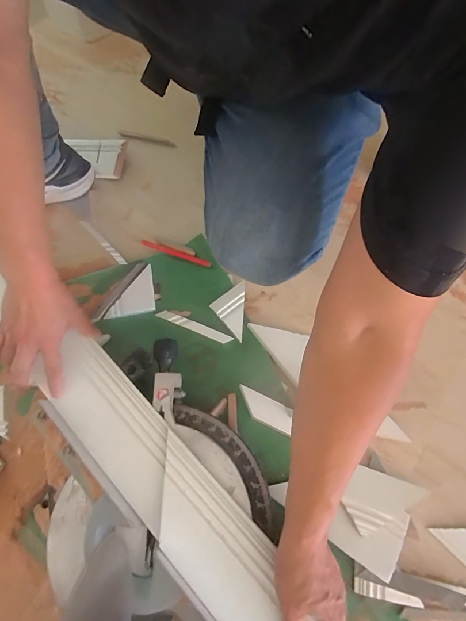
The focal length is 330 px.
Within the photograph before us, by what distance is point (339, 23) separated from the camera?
0.20 metres

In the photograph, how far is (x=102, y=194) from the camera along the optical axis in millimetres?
717

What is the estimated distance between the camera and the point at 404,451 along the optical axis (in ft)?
1.85

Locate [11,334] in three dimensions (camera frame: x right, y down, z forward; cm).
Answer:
(-29.4, 3.2, 44.0)

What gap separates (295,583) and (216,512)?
12.0 centimetres

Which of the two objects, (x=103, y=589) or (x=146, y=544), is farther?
(x=146, y=544)

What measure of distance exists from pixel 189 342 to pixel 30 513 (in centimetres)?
35.1

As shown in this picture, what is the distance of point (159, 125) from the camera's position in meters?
1.06

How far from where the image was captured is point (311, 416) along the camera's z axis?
0.34 metres

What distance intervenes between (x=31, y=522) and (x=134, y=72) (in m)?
1.16

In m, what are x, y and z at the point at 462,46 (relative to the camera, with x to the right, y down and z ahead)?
(0.121, -0.139, 0.176)

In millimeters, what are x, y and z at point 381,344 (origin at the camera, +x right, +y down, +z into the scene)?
(135, 31, 301)

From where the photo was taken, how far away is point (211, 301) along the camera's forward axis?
25.10 inches

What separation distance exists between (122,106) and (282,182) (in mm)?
921

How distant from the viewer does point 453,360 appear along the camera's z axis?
2.081ft

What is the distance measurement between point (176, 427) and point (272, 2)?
463mm

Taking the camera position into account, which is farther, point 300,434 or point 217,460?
point 217,460

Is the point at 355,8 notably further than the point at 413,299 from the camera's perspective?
No

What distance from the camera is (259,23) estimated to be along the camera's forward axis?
22.2cm

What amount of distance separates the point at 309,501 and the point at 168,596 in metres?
0.21

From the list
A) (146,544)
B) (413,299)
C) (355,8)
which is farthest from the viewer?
(146,544)

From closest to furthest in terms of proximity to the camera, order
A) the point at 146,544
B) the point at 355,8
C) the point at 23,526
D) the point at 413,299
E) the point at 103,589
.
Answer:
1. the point at 355,8
2. the point at 413,299
3. the point at 103,589
4. the point at 146,544
5. the point at 23,526

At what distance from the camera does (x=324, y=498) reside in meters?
0.34
